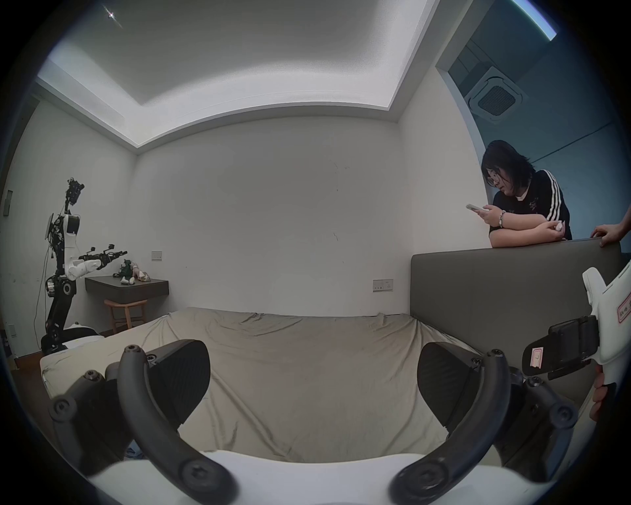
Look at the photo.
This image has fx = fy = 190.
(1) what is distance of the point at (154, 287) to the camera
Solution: About 50.3 in.
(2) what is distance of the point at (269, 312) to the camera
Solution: About 57.9 in.
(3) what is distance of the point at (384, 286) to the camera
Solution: About 58.1 in.
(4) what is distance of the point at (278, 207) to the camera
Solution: About 59.0 in.
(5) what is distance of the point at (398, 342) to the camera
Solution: About 35.6 in.
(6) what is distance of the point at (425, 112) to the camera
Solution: About 40.0 in.
